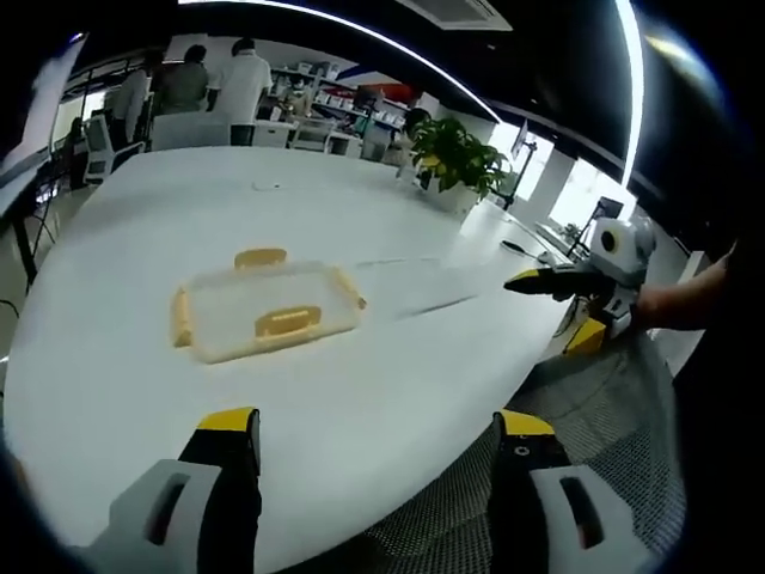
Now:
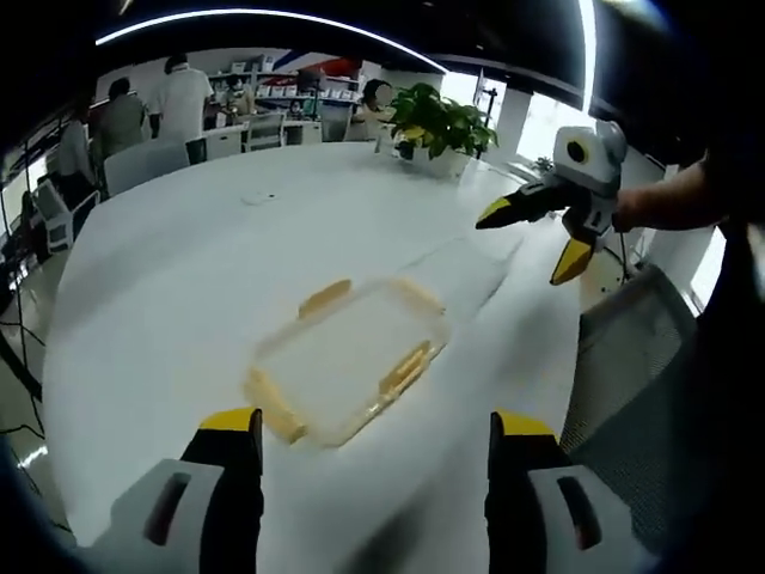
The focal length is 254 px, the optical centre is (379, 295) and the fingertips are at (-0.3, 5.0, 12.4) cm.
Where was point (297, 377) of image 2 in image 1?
[209, 306]
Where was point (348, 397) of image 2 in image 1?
[236, 333]
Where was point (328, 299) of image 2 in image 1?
[264, 262]
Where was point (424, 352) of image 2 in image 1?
[313, 317]
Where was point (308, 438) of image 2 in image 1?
[191, 349]
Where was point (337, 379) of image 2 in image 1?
[237, 318]
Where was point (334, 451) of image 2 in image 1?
[203, 365]
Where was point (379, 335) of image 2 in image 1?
[291, 301]
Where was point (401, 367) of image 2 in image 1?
[276, 316]
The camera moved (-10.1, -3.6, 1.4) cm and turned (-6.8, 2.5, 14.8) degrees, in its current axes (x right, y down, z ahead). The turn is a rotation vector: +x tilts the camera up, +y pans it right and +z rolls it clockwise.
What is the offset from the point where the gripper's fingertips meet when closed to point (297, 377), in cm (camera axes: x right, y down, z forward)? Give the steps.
In image 1: (209, 306)
Lens distortion: too large to triangulate
Estimated depth ≈ 18.9 cm
Right of the camera ≈ -6.6 cm
Down from the camera ≈ 6.6 cm
Offset = (right, down, depth) - fingertips = (-6.6, 6.6, 18.9) - (-0.3, 5.0, 12.4) = (-6.3, 1.6, 6.5) cm
Would closing now pinch that exact spot? no
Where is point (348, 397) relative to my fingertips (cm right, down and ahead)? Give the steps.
In image 1: (236, 333)
Lens distortion: too large to triangulate
Estimated depth ≈ 18.4 cm
Right of the camera ≈ -2.4 cm
Down from the camera ≈ 7.9 cm
Offset = (right, down, depth) - fingertips = (-2.4, 7.9, 18.4) - (-0.3, 5.0, 12.4) = (-2.1, 2.9, 6.0) cm
Would closing now pinch that exact spot? no
